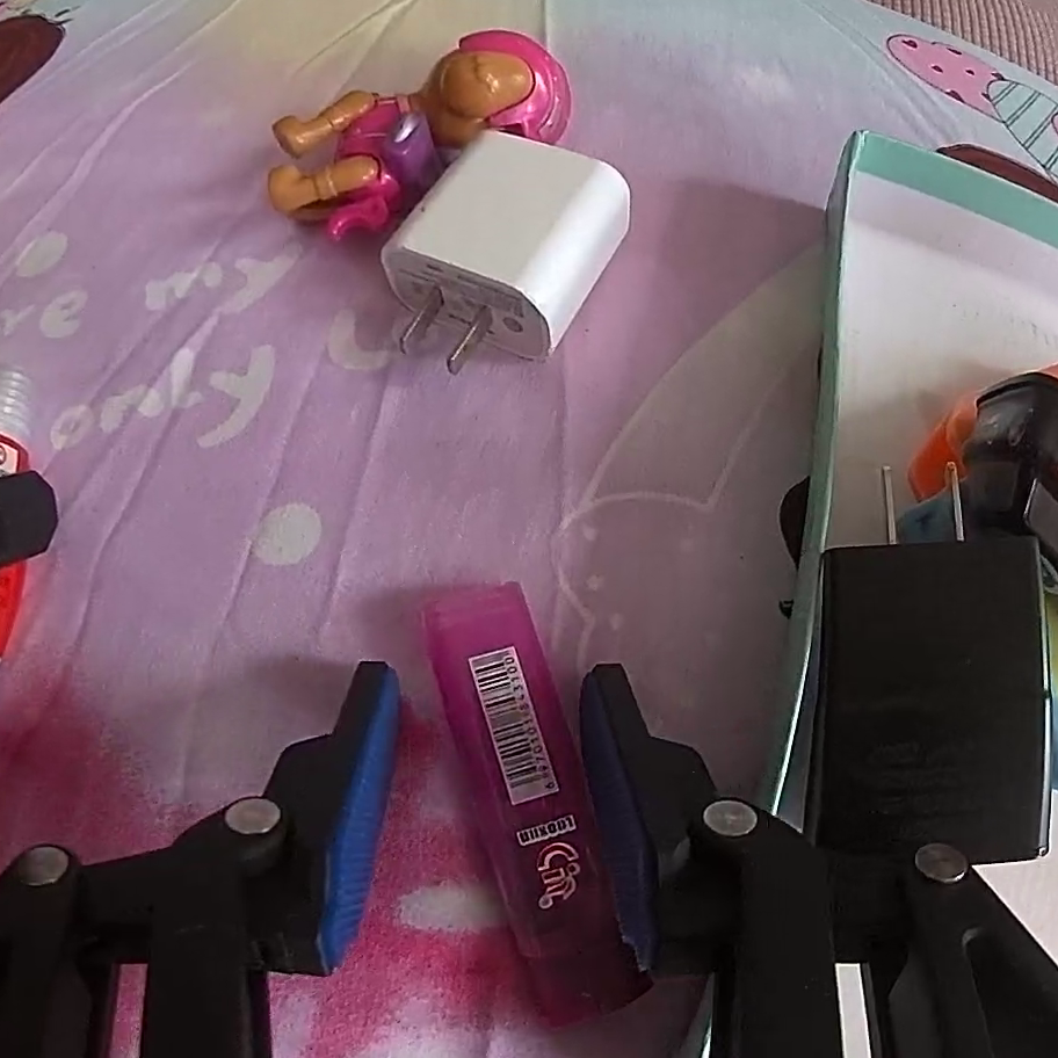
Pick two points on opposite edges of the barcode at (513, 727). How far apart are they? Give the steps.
Physical size ≈ 2.7 cm
Endpoints: (490, 651), (536, 800)
Size in pixels = √((536 - 490)² + (800 - 651)²) = 156 px
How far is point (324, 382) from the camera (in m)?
0.157
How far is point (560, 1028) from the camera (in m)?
0.100
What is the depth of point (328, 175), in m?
0.157
